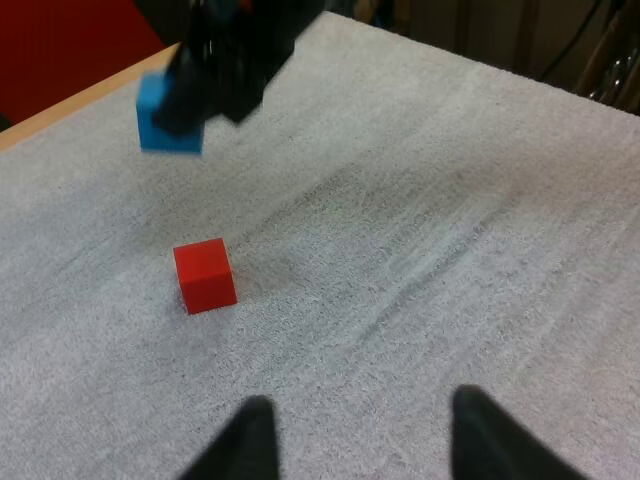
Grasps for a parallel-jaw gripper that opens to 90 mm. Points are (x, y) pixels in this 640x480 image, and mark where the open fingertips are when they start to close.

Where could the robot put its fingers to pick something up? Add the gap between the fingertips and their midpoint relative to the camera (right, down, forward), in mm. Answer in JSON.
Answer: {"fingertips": [[170, 294], [246, 275]], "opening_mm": 61, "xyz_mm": [-99, 27, 490]}

